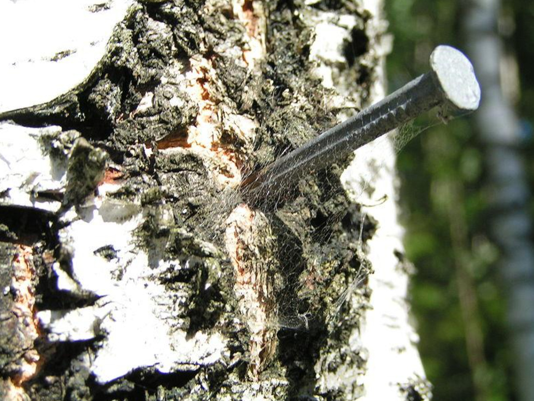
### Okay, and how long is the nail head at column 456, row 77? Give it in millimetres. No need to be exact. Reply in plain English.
13 millimeters, roughly.

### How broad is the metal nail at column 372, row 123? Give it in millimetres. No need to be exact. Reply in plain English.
It's about 5 millimeters across.

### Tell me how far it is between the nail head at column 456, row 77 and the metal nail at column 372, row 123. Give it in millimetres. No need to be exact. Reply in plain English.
Straight line: 18 millimeters.

